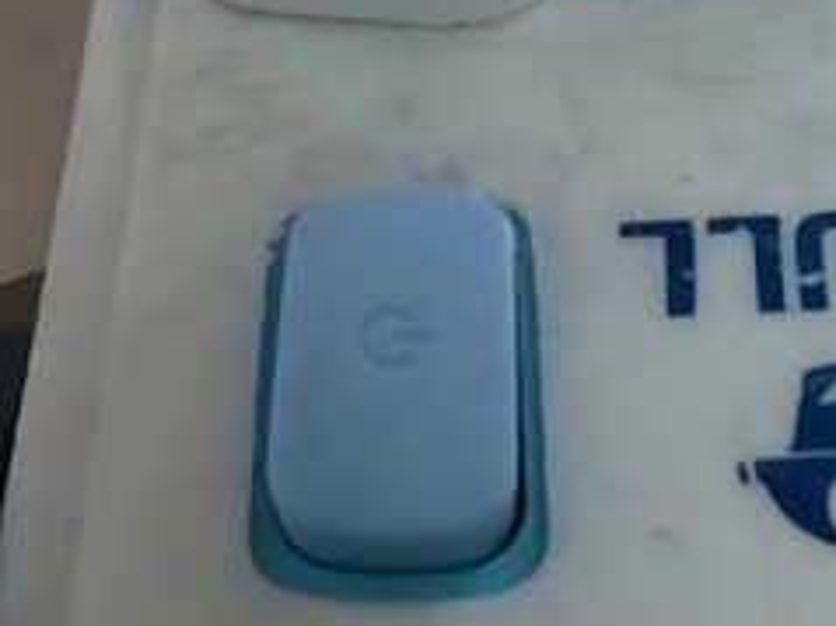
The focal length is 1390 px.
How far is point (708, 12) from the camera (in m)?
0.079
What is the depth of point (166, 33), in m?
0.081
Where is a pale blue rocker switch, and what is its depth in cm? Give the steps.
Location: (404, 396)
Opposite edges: (398, 190), (398, 599)
Size in the image = 599 − 190 = 409 px
Physical size ≈ 2.0 cm
Distance from the camera = focal length × physical size / size in the image = 1390 × 2.0 / 409 = 6.8 cm
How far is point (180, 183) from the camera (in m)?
0.075
